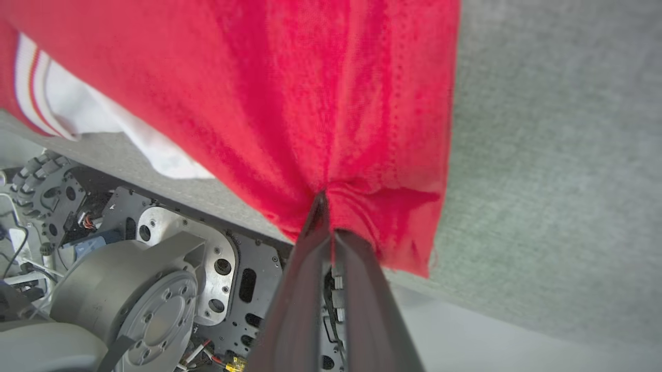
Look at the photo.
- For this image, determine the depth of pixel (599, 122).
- around 6.9 centimeters
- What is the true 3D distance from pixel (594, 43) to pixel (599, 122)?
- around 2.2 centimeters
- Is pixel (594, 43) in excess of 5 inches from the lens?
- no
